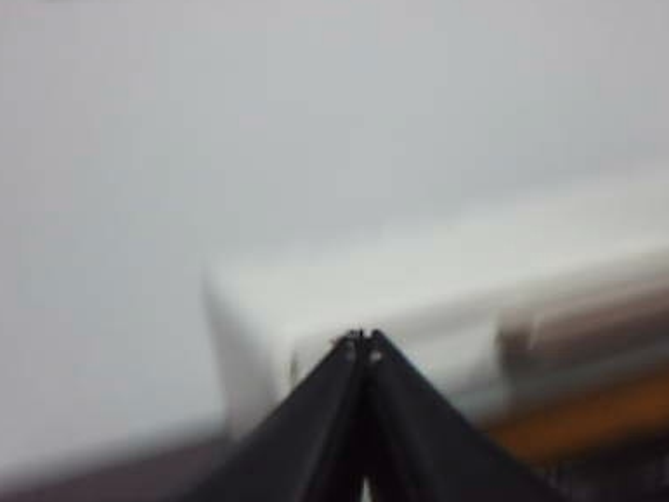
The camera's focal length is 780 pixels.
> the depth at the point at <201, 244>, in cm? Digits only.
71.5
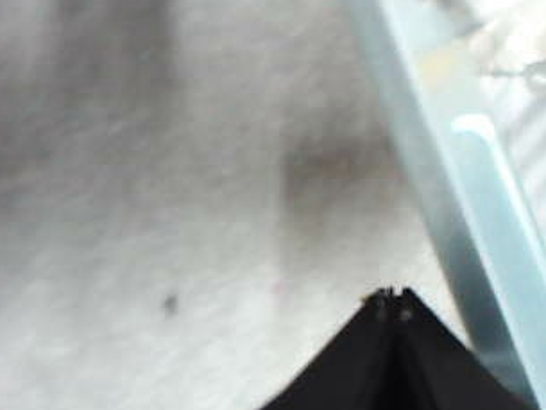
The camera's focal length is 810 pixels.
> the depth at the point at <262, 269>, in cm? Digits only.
21.3
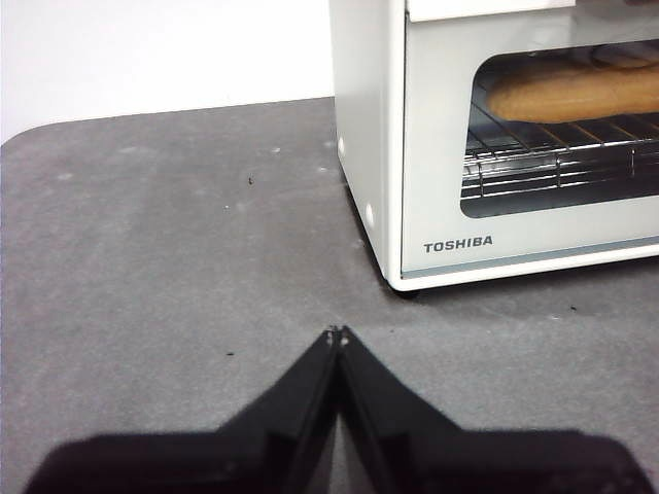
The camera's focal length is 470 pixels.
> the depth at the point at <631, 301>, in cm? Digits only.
29.3
